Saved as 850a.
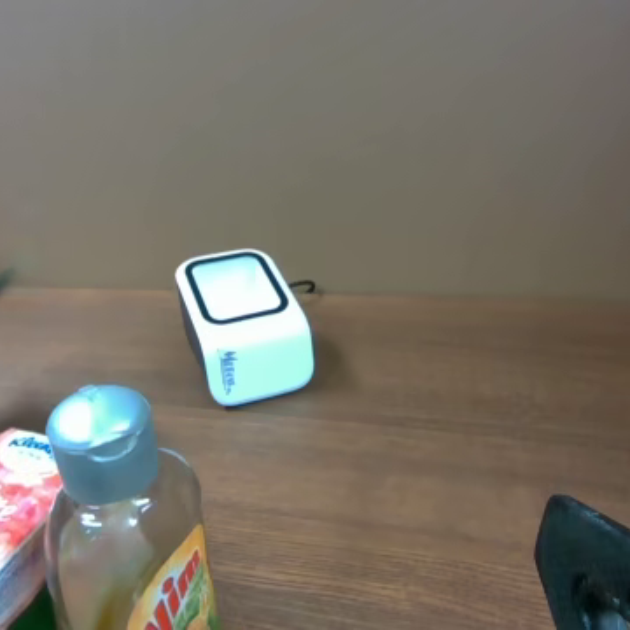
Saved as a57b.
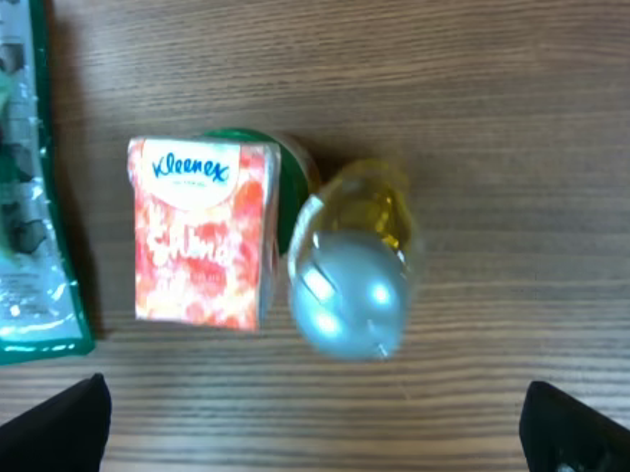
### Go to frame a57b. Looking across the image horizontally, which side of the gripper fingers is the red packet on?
left

